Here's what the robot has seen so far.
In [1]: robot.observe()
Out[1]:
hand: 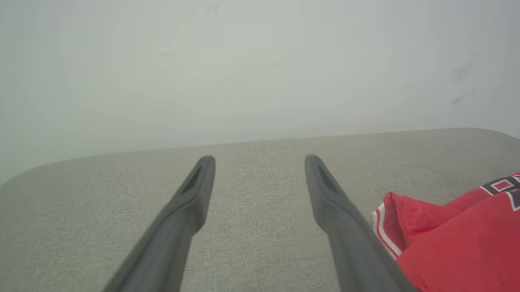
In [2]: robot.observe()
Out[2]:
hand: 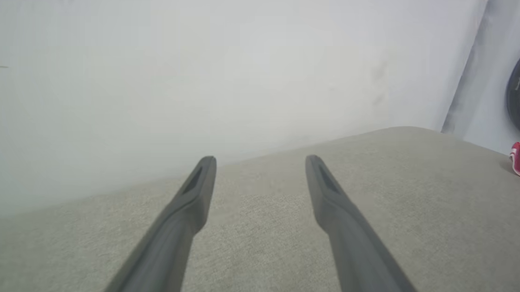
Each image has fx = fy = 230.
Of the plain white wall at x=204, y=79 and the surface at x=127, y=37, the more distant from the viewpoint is the plain white wall at x=204, y=79.
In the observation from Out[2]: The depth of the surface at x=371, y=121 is 74.9cm.
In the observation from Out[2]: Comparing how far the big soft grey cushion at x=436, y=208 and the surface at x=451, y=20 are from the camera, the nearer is the big soft grey cushion at x=436, y=208.
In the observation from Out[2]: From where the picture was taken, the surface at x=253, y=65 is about 50.1cm away.
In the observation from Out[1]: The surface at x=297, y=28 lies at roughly 53.9cm from the camera.
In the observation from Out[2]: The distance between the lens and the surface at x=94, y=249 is 22.0cm.
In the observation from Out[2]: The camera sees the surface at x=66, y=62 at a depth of 36.1cm.
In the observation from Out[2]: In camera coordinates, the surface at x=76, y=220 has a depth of 26.3cm.
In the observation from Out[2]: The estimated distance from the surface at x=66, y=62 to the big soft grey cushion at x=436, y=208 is 56.8cm.
